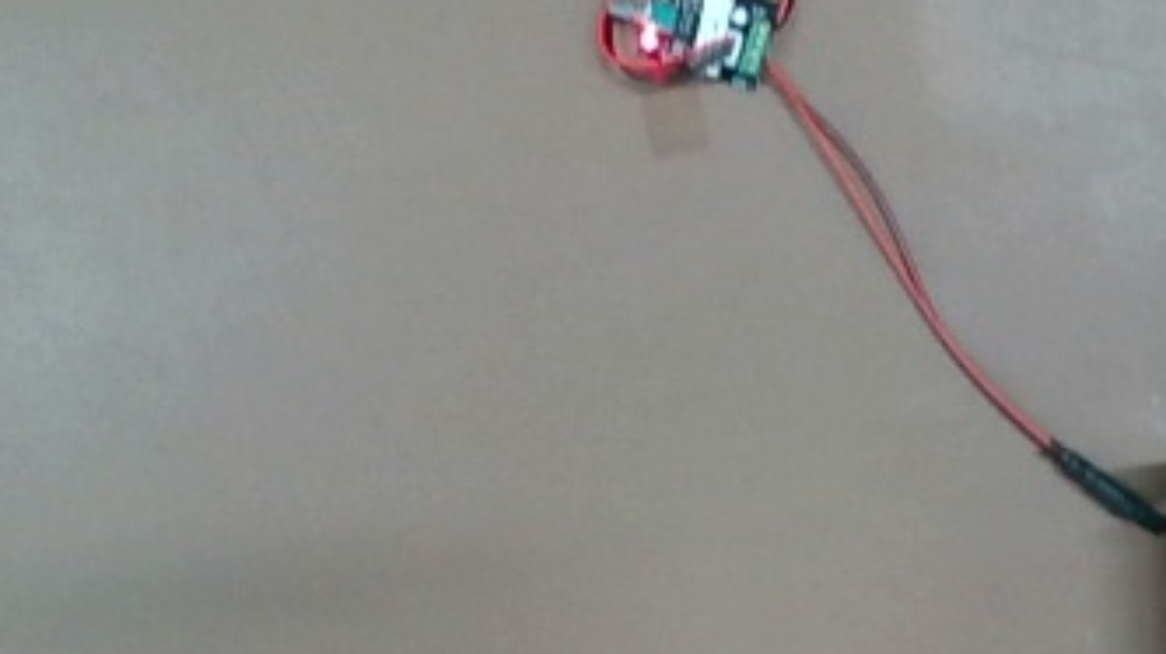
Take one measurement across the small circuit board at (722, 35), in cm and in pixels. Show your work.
True size ≈ 5.0 cm
Edge pixels: (644, 12), (769, 49)
Apparent size = sqrt((769 - 644)^2 + (49 - 12)^2) = 130 px
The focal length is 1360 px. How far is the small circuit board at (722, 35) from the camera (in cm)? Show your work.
Depth = focal length * true size / apparent size = 1360 * 5.0 / 130 = 52.3 cm
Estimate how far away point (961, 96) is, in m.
0.542
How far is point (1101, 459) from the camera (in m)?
0.557
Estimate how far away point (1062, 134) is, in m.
0.543
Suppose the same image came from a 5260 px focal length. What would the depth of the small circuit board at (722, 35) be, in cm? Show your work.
Depth = focal length * true size / apparent size = 5260 * 5.0 / 130 = 202.3 cm
